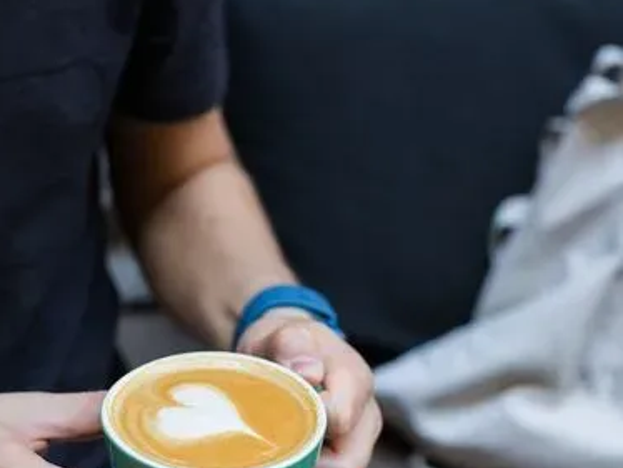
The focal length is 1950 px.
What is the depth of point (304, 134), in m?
1.598
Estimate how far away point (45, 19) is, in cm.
108.7
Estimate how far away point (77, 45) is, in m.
1.109
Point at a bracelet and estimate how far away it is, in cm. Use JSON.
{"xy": [287, 302], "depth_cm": 110.7}
